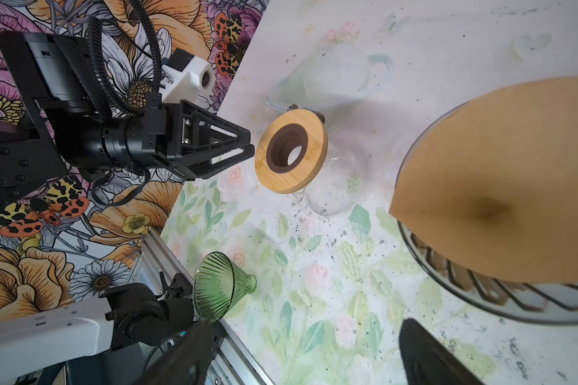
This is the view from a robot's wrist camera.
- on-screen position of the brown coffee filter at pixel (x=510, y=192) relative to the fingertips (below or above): above
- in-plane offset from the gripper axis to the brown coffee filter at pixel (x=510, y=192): right 13.3 cm, up 3.2 cm
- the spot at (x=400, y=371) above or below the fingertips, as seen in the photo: below
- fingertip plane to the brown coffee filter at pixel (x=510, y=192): 6.6 cm
